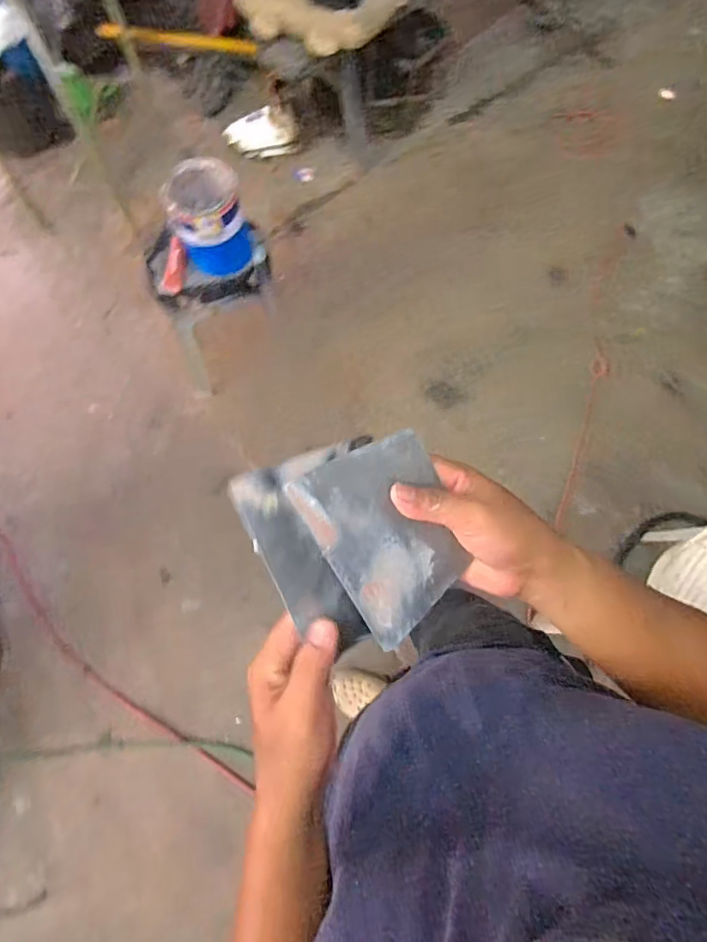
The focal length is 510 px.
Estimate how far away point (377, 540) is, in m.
0.35
